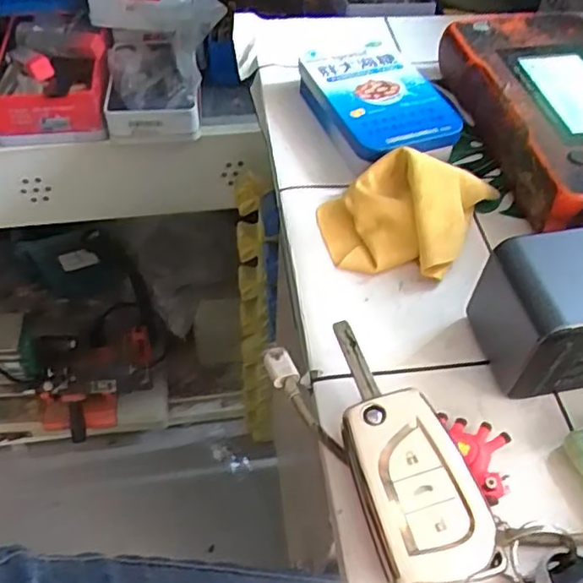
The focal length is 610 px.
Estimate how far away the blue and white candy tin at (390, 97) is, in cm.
35.7
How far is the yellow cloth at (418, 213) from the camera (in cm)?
30.1
